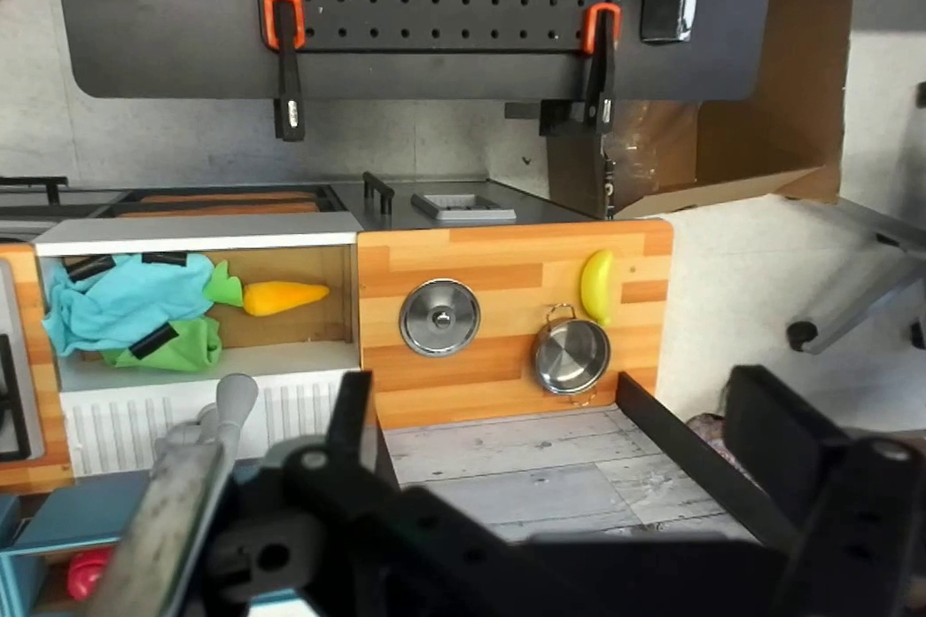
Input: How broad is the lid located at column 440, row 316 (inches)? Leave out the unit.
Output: 3.8
